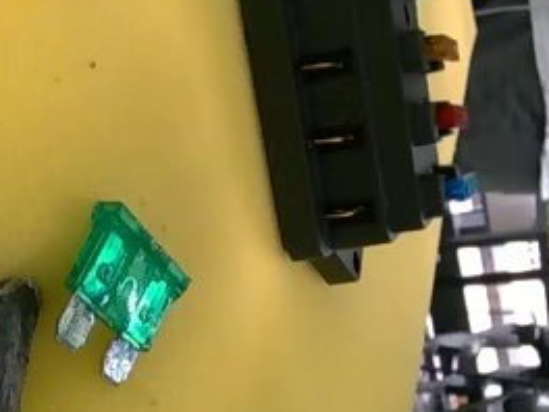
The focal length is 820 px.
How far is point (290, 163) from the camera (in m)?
0.180
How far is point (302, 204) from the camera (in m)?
0.180
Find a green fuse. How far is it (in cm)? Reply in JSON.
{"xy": [123, 288], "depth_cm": 10.9}
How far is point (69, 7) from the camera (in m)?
0.115
